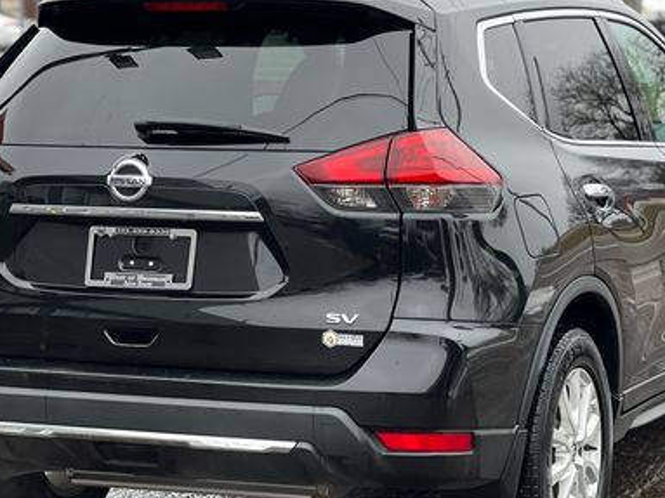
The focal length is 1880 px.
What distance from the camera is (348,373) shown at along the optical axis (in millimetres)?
4740

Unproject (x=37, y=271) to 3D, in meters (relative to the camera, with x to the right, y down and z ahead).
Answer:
(-0.79, 0.06, 5.04)

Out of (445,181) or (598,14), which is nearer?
(445,181)

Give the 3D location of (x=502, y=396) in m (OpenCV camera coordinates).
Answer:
(0.44, 0.38, 4.89)

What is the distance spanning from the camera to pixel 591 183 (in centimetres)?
549

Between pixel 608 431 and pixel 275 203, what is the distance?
1369 mm

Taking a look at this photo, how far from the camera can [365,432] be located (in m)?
4.73

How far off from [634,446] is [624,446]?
4 centimetres

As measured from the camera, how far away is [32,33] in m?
5.45

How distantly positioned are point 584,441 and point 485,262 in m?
0.83

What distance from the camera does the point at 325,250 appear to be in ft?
15.7

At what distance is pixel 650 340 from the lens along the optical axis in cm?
591

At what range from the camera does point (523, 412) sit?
16.4 ft

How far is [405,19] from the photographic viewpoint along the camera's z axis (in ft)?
16.4

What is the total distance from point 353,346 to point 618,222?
125 cm

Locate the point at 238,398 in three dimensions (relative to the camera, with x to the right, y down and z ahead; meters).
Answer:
(-0.24, 0.38, 4.78)

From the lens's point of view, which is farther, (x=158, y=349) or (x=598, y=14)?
(x=598, y=14)

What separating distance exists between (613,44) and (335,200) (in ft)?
5.80

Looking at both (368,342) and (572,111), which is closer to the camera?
(368,342)

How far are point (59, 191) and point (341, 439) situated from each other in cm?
102

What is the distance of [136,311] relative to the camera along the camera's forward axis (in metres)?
4.89
